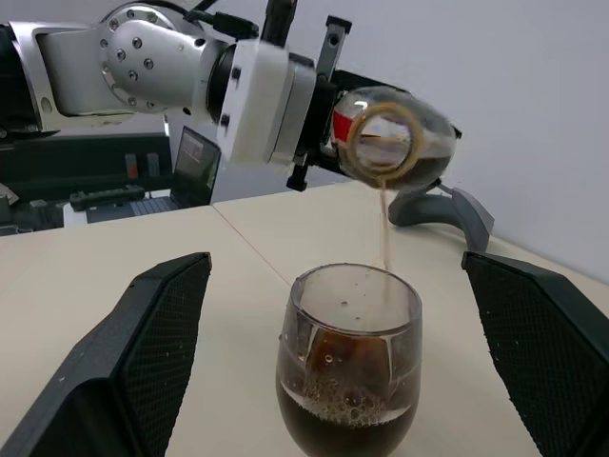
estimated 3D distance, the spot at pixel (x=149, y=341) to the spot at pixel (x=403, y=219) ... 23 inches
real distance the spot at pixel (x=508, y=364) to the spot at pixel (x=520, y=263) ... 1 inch
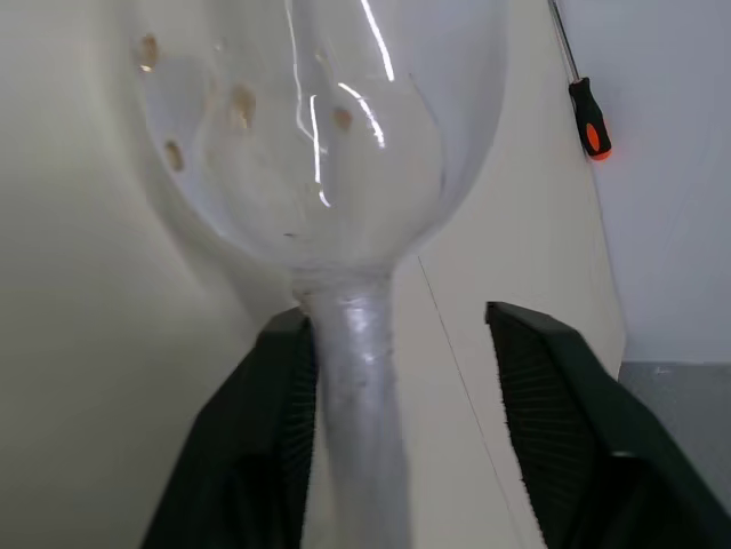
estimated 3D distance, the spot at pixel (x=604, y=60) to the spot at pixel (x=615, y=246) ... 9 inches
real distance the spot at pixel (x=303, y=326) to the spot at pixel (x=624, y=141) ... 20 inches
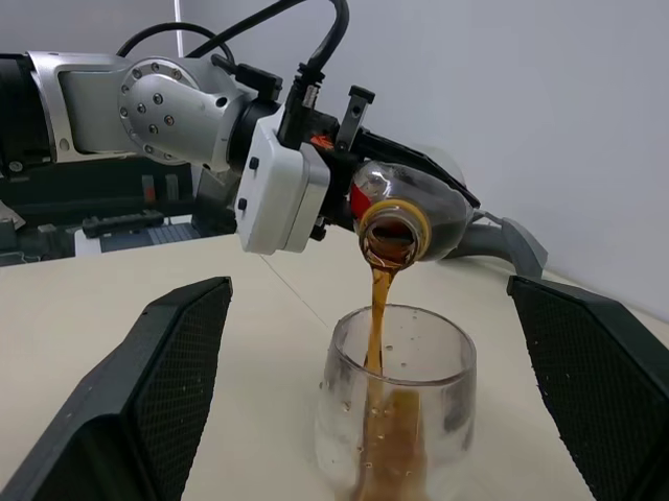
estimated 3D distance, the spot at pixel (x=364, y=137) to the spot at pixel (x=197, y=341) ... 6 inches
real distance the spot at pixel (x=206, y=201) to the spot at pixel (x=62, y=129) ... 27 inches
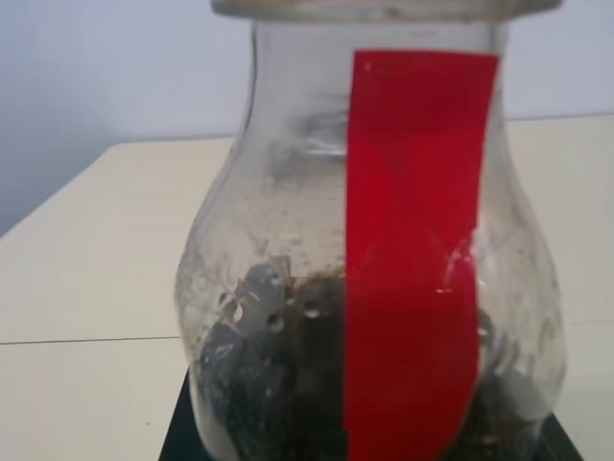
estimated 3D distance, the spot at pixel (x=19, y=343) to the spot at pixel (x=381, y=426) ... 10 inches
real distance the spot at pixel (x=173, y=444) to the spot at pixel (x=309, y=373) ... 1 inch
